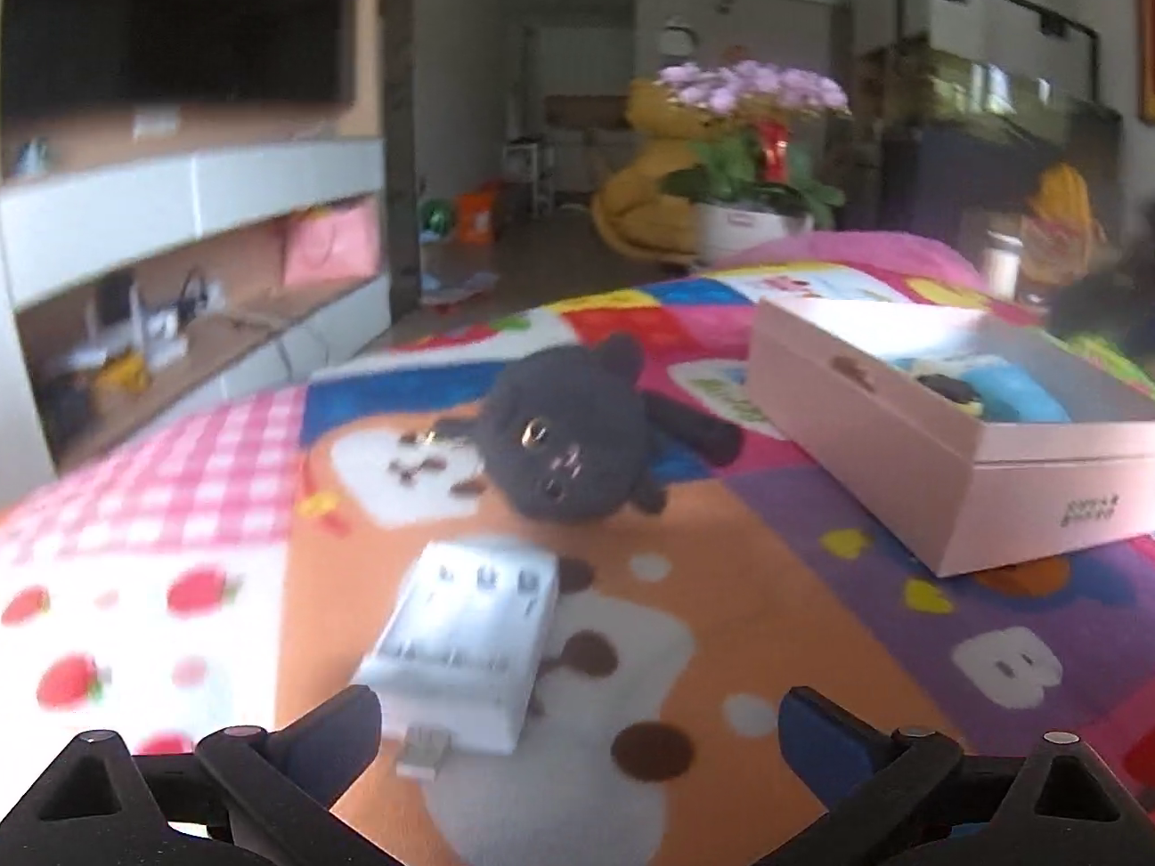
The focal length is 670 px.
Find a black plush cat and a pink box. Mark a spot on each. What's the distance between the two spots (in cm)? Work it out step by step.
Black plush cat: pixel (566, 432), depth ≈ 23.7 cm
Pink box: pixel (972, 492), depth ≈ 22.0 cm
Difference across the image ≈ 15.4 cm
Depth difference = 23.7 − 22.0 = 1.7 cm
Distance = √(difference across the image² + depth difference²) = √(15.4² + 1.7²) = 15.5 cm
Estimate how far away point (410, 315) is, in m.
2.483
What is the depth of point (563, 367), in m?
0.244
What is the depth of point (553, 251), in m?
3.650
